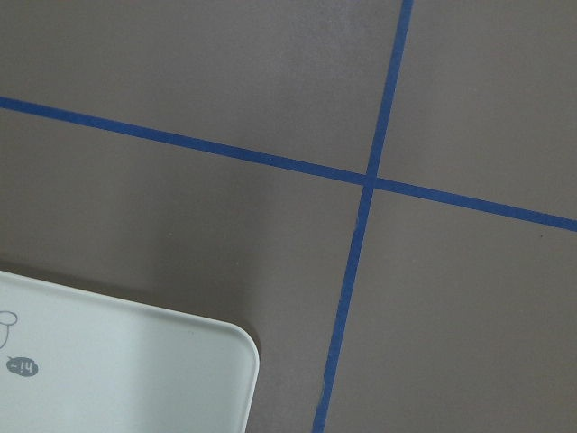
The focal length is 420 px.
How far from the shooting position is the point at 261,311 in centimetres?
37.5

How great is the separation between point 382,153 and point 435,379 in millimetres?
210

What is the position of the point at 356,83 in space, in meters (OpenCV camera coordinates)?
(0.062, -0.121, 0.383)

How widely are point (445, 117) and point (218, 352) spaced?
296mm

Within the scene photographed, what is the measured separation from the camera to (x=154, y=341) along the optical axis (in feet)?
1.213

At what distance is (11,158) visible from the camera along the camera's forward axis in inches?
14.87

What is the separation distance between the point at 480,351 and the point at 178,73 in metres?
0.375

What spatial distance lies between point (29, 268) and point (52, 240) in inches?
1.28

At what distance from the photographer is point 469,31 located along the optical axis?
0.386 m

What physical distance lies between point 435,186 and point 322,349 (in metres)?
0.180

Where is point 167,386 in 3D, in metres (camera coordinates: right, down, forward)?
(-0.108, 0.152, 0.369)

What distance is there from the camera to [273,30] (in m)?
0.384

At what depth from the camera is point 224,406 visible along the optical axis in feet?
1.211

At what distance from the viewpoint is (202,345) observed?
0.370 m

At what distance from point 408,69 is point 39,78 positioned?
0.340 metres

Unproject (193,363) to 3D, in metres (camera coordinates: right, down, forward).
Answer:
(-0.085, 0.132, 0.370)

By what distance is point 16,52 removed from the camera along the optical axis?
38.2cm

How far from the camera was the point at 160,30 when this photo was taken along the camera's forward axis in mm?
384
